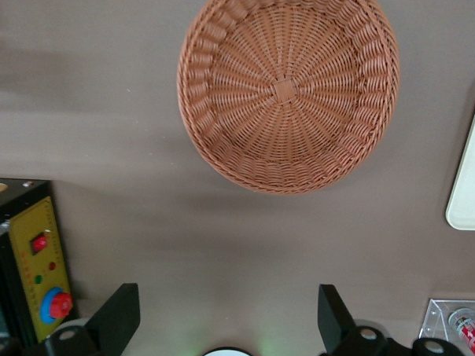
### can u tell if the basket at (x=289, y=80) is left or right of gripper
a) right
b) left
a

### Along the approach direction, how far must the gripper still advance to reach the basket at (x=289, y=80)?
a) 514 mm
b) 311 mm
b

### How much higher or lower than the tool line is the basket at (x=289, y=80), as seen by the wrist camera?
a) up: 164 mm
b) down: 164 mm
a

